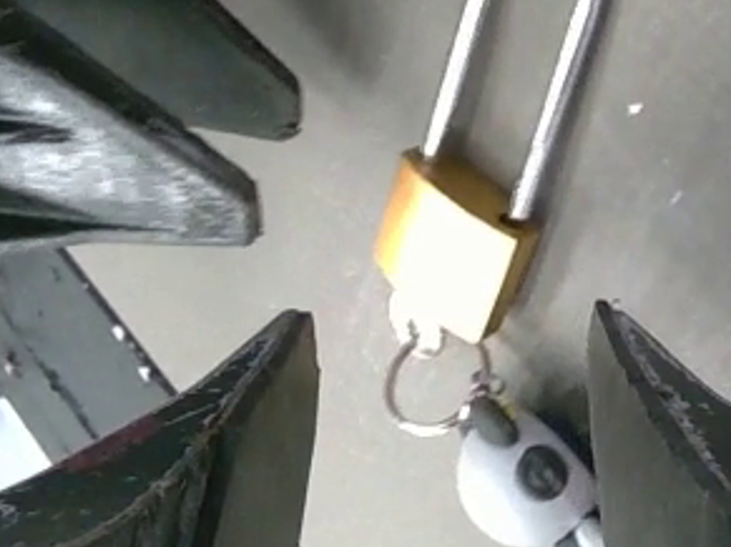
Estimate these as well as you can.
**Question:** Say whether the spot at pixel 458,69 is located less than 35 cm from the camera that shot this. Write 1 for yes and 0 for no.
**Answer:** 1

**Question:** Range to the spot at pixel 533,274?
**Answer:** I'd say 18.5 cm.

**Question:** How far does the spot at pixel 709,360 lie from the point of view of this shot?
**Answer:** That's 16.1 cm.

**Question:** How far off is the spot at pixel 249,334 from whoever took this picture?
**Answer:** Its depth is about 27.7 cm.

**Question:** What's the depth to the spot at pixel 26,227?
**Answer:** Maybe 18.1 cm.

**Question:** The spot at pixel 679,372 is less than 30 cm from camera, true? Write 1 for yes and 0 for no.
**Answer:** 1

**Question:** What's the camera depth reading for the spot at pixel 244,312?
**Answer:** Close to 27.3 cm.

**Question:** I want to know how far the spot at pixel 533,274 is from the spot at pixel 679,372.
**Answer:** Estimated: 7.1 cm.

